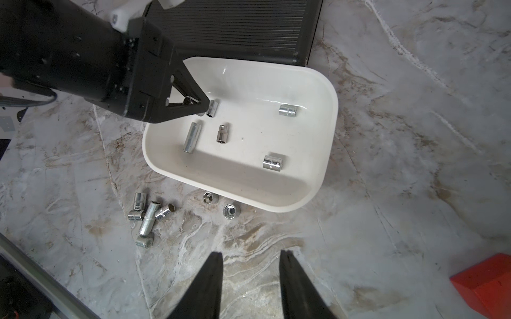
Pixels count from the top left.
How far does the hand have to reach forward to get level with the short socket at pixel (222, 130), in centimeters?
20.7
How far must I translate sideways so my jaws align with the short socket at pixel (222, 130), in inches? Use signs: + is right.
-1.9
